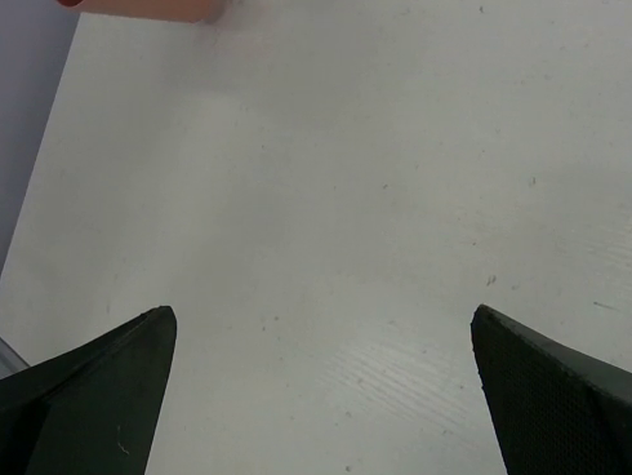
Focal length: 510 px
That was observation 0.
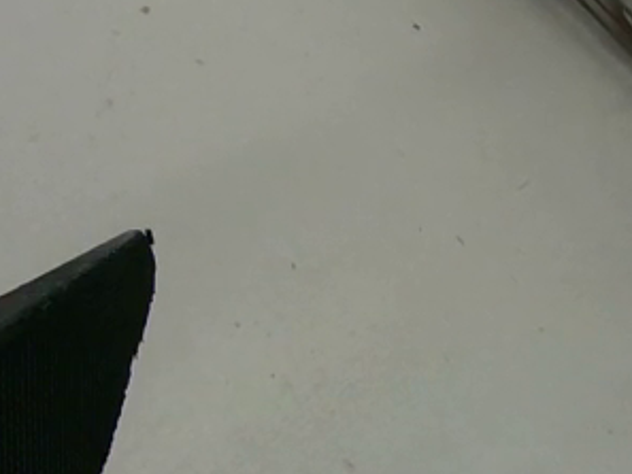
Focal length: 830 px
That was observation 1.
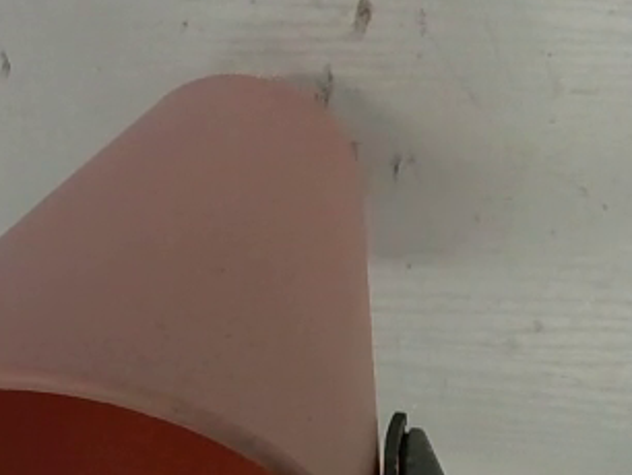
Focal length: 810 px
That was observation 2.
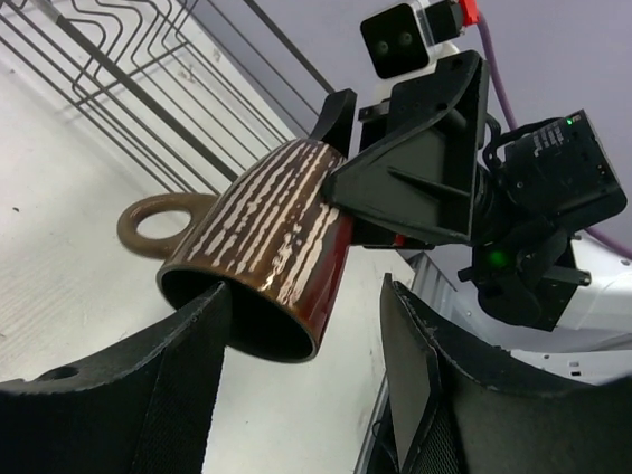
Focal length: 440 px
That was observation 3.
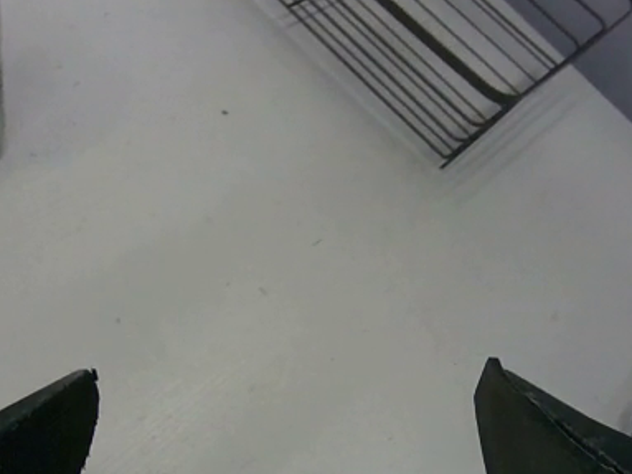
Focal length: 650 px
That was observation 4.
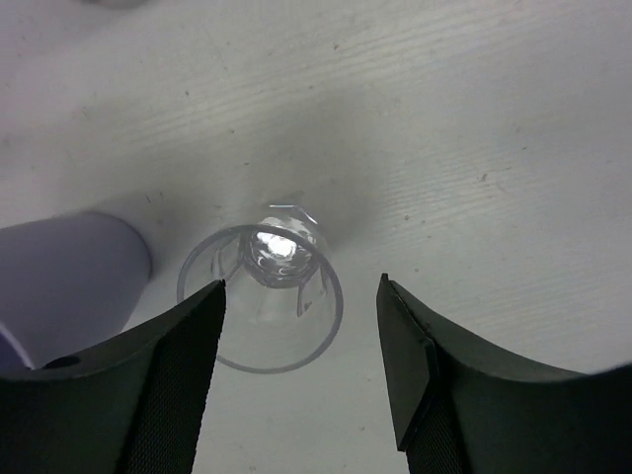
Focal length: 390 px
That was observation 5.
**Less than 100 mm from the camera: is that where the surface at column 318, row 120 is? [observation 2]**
no

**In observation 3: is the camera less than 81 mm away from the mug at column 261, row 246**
no

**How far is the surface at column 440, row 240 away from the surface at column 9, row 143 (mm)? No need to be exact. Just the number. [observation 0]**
635

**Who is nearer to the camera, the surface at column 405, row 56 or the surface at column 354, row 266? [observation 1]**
surface at column 354, row 266

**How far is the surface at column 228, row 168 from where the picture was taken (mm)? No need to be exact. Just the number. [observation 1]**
467

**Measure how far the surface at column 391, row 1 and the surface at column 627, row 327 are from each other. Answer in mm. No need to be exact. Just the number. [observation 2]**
117

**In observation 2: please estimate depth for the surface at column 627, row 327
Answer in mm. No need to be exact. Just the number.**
234

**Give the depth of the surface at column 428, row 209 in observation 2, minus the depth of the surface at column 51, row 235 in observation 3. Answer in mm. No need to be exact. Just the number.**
-121

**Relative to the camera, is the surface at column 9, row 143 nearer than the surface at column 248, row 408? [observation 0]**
no

